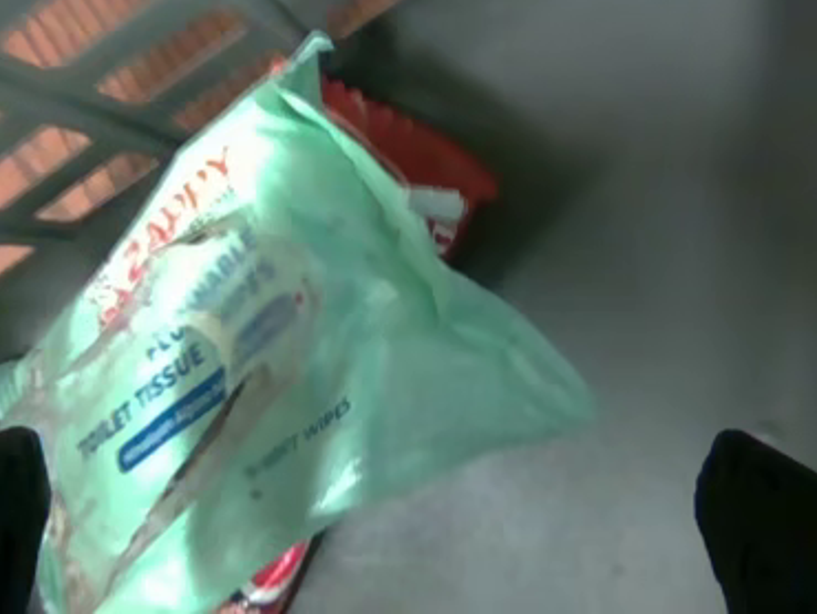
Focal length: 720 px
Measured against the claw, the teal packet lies left.
